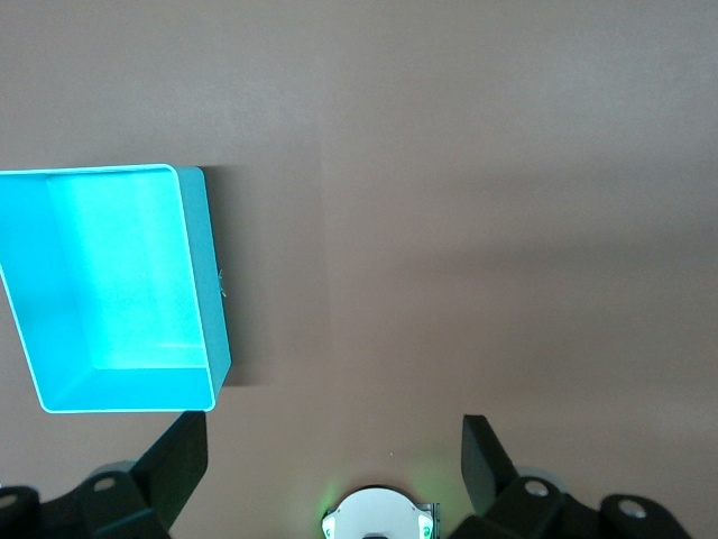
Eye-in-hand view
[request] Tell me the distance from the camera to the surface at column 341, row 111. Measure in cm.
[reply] roughly 55.5 centimeters
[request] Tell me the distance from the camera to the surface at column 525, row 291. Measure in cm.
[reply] roughly 61.9 centimeters
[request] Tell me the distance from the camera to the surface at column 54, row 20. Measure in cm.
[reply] roughly 53.3 centimeters
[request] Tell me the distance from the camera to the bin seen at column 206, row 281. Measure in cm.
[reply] roughly 58.3 centimeters
